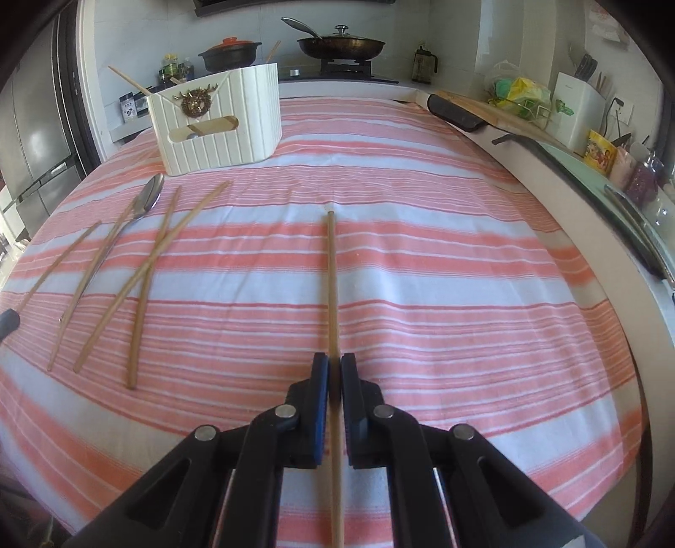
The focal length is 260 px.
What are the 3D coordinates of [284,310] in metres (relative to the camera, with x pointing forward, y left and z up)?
(0.149, 0.028, -0.011)

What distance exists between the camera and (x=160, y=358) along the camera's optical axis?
124mm

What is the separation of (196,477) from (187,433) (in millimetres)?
74

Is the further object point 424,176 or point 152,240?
point 424,176

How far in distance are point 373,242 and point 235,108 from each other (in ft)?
0.72

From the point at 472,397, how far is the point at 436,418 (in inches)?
1.00

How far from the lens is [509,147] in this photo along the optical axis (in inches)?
10.39

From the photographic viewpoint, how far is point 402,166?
27.3cm

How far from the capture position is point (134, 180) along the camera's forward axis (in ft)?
0.93

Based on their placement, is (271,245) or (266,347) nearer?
(266,347)

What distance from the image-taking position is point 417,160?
0.944ft

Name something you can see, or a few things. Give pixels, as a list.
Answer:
- pan (342, 44)

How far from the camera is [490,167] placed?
11.96 inches

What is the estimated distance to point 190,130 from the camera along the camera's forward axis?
9.13 inches

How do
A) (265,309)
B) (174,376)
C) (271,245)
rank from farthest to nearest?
(271,245) > (265,309) > (174,376)

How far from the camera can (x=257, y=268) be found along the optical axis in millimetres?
170

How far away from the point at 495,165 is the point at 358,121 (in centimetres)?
24.4

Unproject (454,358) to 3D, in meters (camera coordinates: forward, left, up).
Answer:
(0.129, -0.067, -0.037)
